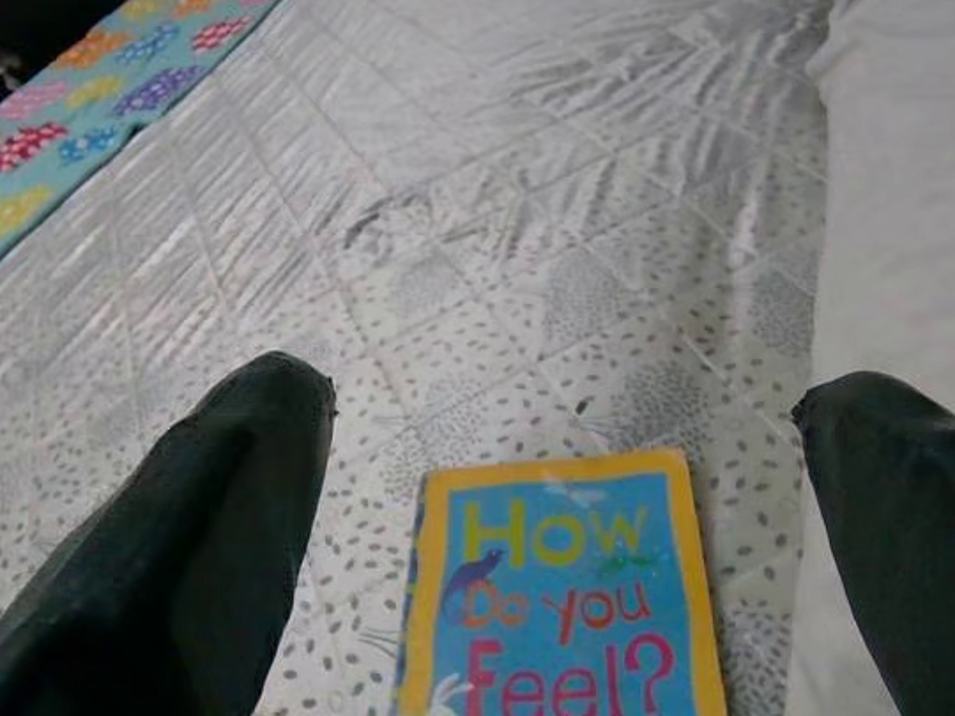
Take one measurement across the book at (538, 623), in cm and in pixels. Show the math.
Actual size ≈ 16.7 cm
Opposite edges: (405, 623), (711, 623)
Apparent size = 711 - 405 = 306 px
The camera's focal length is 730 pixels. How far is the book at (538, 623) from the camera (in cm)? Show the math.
Depth = focal length × actual size / apparent size = 730 × 16.7 / 306 = 39.8 cm
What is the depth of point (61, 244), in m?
0.90
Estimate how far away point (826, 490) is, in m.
0.10
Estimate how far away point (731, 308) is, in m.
0.52
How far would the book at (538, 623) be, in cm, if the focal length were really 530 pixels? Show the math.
Depth = focal length × actual size / apparent size = 530 × 16.7 / 306 = 28.9 cm
